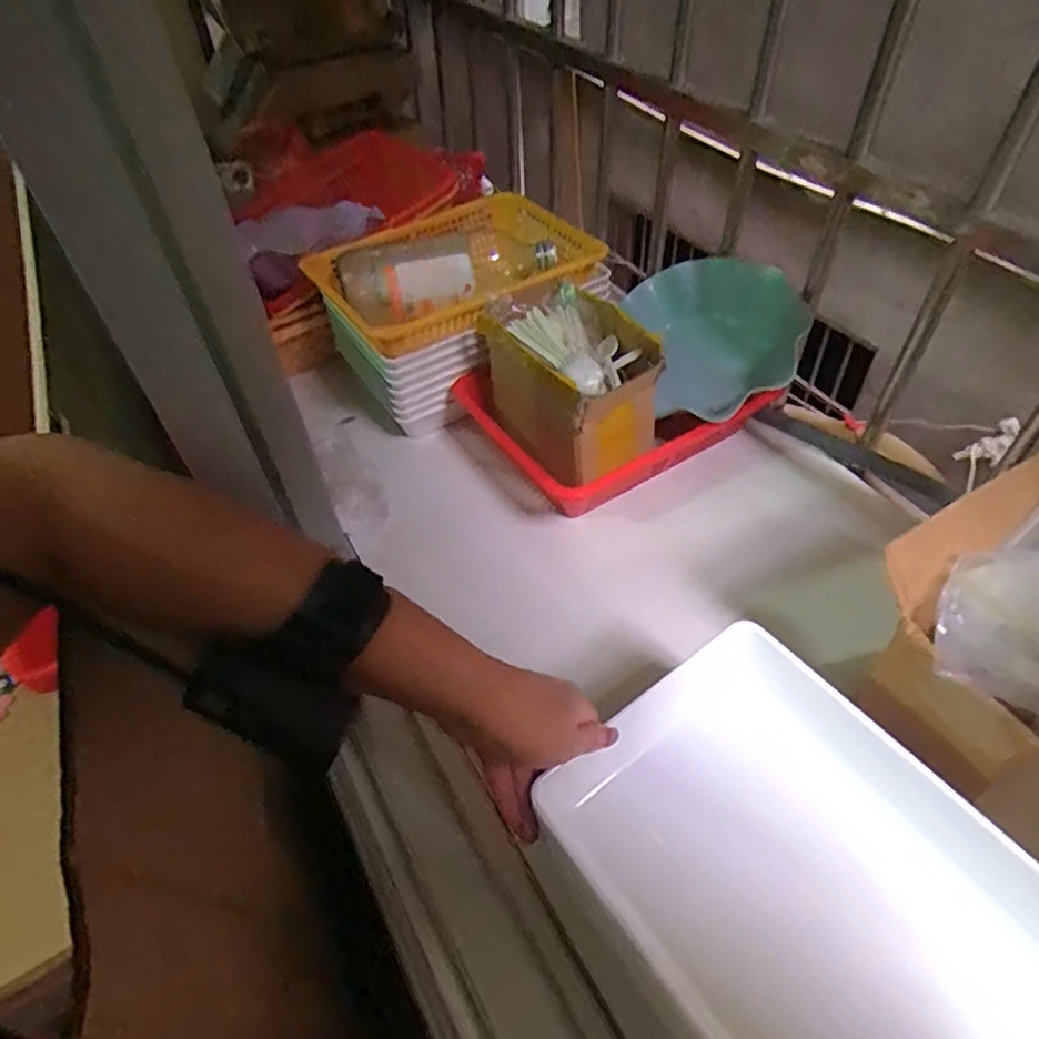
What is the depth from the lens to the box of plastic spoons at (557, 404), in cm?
70.1
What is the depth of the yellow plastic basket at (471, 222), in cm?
79.6
